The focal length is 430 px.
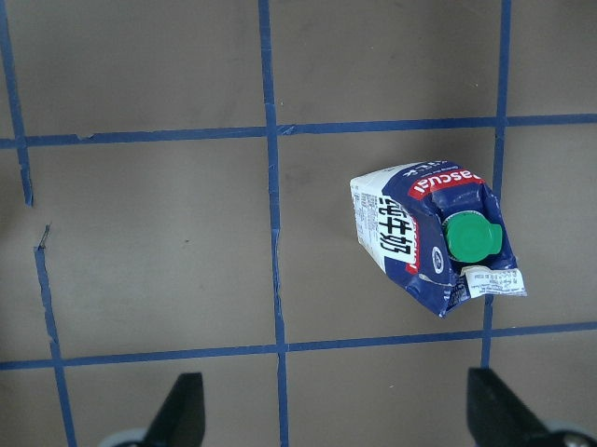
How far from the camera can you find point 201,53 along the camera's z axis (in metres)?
0.41

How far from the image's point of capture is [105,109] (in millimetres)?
416

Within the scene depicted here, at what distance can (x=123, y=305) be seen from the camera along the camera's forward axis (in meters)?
0.46

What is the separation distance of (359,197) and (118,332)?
0.30 metres

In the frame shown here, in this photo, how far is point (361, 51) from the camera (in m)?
0.42

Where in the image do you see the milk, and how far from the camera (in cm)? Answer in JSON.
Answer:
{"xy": [429, 237], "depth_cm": 29.0}

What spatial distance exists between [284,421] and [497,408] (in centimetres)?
43.0

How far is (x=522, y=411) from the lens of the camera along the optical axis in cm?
11.6

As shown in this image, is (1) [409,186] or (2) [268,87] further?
(2) [268,87]

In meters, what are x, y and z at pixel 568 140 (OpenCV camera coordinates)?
(0.280, -0.086, 0.455)

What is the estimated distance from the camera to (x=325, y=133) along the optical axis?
17.17 inches

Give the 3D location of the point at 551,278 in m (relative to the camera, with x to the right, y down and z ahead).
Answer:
(0.281, 0.066, 0.488)

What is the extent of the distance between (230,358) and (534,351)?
1.166 feet

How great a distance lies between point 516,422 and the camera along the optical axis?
0.369 ft

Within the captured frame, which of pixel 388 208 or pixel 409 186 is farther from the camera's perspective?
pixel 388 208

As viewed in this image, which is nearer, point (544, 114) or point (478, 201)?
point (478, 201)

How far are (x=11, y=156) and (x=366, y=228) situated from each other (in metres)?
0.35

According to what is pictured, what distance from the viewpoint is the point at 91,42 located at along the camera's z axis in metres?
0.40
